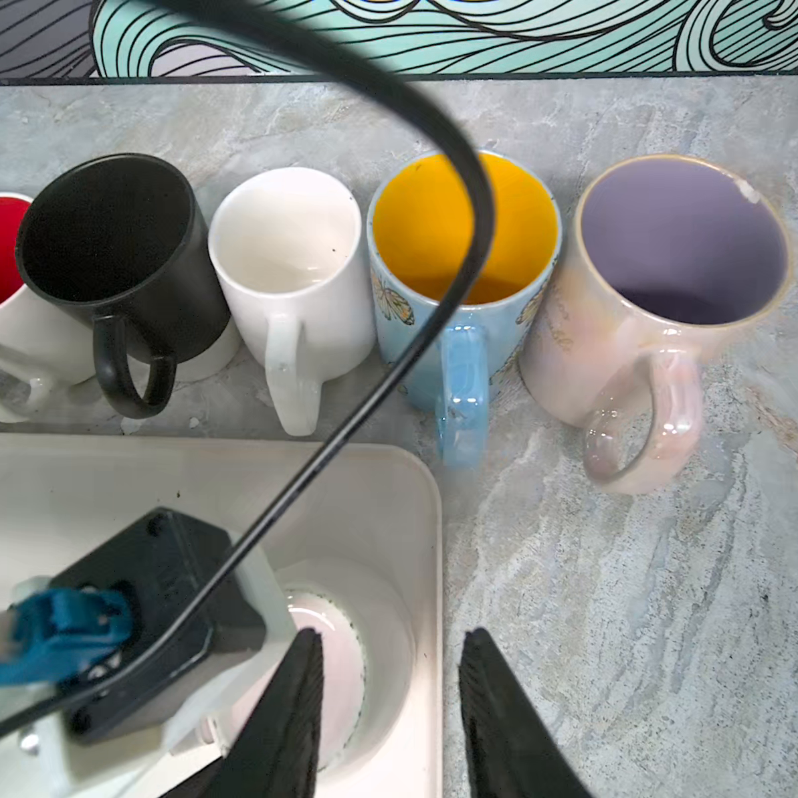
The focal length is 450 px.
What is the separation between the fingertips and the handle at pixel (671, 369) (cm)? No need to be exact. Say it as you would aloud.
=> Fifteen centimetres.
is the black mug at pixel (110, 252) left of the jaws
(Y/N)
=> Y.
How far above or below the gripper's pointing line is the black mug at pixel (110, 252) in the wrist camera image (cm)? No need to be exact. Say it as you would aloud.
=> Up four centimetres.
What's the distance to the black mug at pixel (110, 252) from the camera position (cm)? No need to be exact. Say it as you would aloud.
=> Twenty-seven centimetres.
